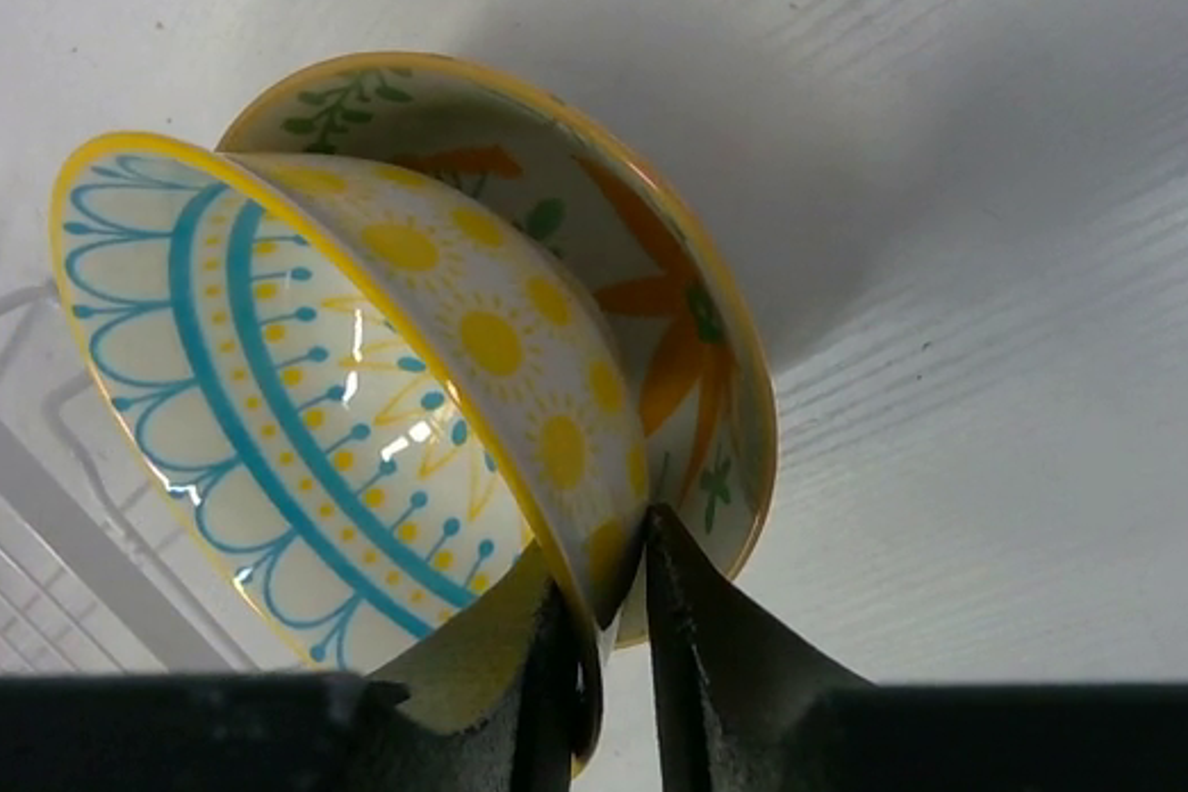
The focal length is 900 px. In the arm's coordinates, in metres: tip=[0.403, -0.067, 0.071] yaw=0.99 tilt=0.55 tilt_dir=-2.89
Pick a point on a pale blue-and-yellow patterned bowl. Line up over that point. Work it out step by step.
Pale blue-and-yellow patterned bowl: at (367, 385)
Where the gripper would land: (663, 441)
Gap right in the picture ~ -0.066 m
Gap up in the picture ~ -0.001 m
Picture right, in the arm's axes = (cos(yaw), sin(yaw)) = (cos(0.99), sin(0.99)) = (0.549, 0.836)
Picture up, in the arm's axes = (-sin(yaw), cos(yaw)) = (-0.836, 0.549)
Move = gap right * picture right + gap up * picture up = -0.066 * (0.549, 0.836) + (-0.001) * (-0.836, 0.549) = (-0.035, -0.056) m
Goal = tip + move = (0.403, -0.067) + (-0.035, -0.056) = (0.368, -0.123) m
Length of the move = sqrt((-0.035)**2 + (-0.056)**2) = 0.066 m
Lined up already (within 0.02 m)? 0.066 >= 0.02, so no
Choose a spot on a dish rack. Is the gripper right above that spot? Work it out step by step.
Dish rack: at (33, 551)
Where the gripper would land: (663, 441)
Gap right in the picture ~ -0.305 m
Gap up in the picture ~ -0.158 m
Picture right, in the arm's axes = (cos(yaw), sin(yaw)) = (cos(0.99), sin(0.99)) = (0.549, 0.836)
Picture up, in the arm's axes = (-sin(yaw), cos(yaw)) = (-0.836, 0.549)
Move = gap right * picture right + gap up * picture up = -0.305 * (0.549, 0.836) + (-0.158) * (-0.836, 0.549) = (-0.035, -0.342) m
Goal = tip + move = (0.403, -0.067) + (-0.035, -0.342) = (0.368, -0.409) m
Length of the move = sqrt((-0.035)**2 + (-0.342)**2) = 0.344 m
Lined up (within 0.02 m)? 0.344 >= 0.02, so no
